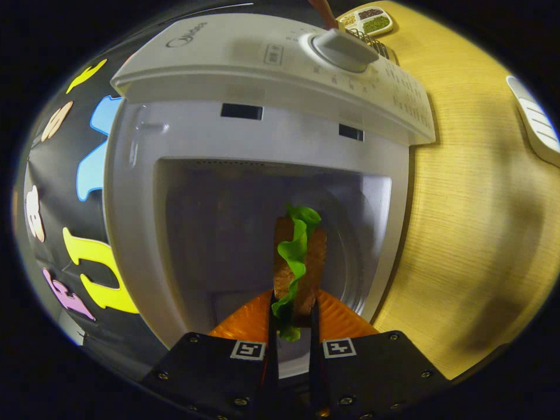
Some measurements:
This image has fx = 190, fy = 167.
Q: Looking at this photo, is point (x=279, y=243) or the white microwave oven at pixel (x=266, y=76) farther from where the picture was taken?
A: point (x=279, y=243)
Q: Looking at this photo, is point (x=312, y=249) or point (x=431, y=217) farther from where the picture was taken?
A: point (x=431, y=217)
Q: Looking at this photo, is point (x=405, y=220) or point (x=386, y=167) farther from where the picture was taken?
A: point (x=405, y=220)
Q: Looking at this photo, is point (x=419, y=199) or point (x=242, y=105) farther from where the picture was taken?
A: point (x=419, y=199)
